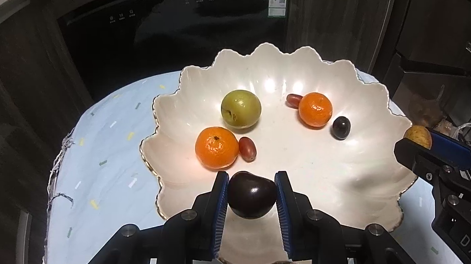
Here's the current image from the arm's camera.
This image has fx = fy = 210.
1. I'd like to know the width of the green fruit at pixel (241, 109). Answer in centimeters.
Somewhere near 5 cm.
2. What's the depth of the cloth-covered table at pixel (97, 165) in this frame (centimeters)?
Looks like 22 cm.
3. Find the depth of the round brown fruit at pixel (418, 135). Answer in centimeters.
About 11 cm from the camera.
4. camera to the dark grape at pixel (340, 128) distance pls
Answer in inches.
That's 9 in.
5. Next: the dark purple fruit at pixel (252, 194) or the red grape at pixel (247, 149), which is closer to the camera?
Should be the dark purple fruit.
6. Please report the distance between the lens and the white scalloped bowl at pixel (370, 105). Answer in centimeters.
Somewhere near 23 cm.
